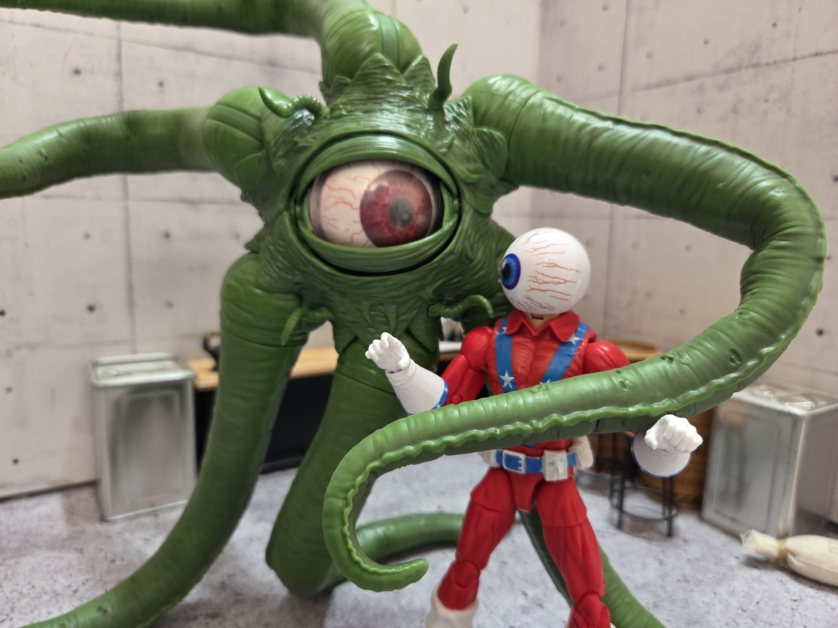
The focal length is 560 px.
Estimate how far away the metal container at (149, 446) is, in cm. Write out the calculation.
Opposite edges: (139, 353), (151, 510)
Actual span ≈ 8.9 cm
Span in the image = √((151 - 139)² + (510 - 353)²) = 157 px
Distance = focal length × actual span / span in the image = 560 × 8.9 / 157 = 31.7 cm
